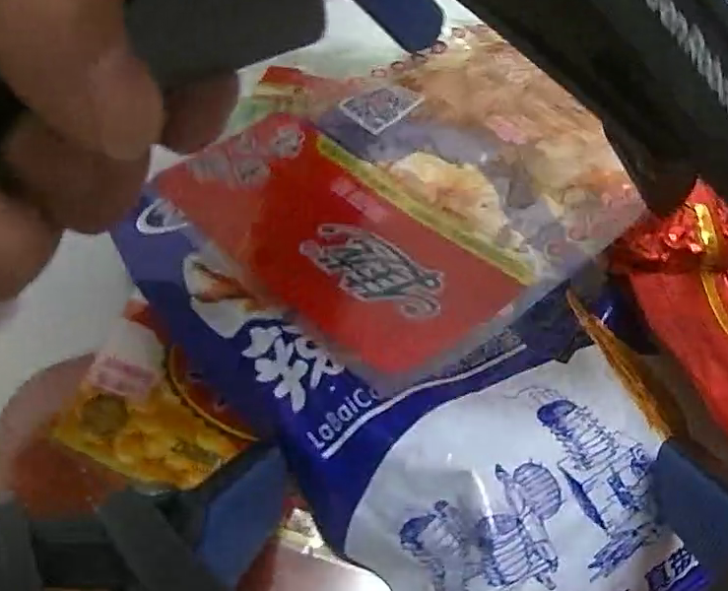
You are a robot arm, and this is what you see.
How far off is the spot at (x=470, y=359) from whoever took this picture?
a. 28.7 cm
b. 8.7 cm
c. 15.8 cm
c. 15.8 cm
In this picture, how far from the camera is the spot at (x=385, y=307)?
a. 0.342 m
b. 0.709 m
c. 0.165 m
c. 0.165 m
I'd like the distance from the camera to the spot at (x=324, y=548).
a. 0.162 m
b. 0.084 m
a. 0.162 m
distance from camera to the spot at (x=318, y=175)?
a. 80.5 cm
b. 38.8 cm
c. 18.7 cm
c. 18.7 cm
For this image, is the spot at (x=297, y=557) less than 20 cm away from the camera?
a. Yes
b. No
a. Yes
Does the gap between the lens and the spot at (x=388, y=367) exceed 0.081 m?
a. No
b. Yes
b. Yes
